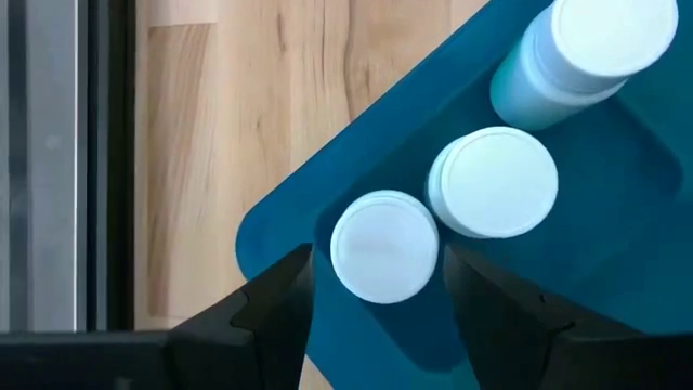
Of point 7,170 and point 396,163, the one sitting further away is point 7,170.
Of point 664,299 and point 34,30, the one sitting further away is point 34,30.
Point 604,134 lies at roughly 173 millimeters from the camera.
